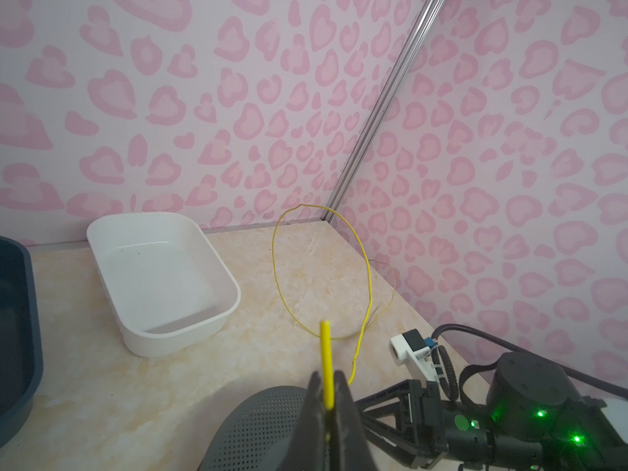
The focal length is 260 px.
**Depth-wise, how much farther is the point at (406,22) than the point at (501,359)? A rough figure will do.**
409 mm

**Judge whether the point at (249,207) lies more than 2000 mm away from the camera. Write 1 for yes and 0 for no.**
0

**What is the range offset of the point at (569,241) behind the point at (170,370)? A rough figure will do.**
192 mm

**How far away from the viewer does the point at (375,206) sit? A rough figure will do.**
869 mm

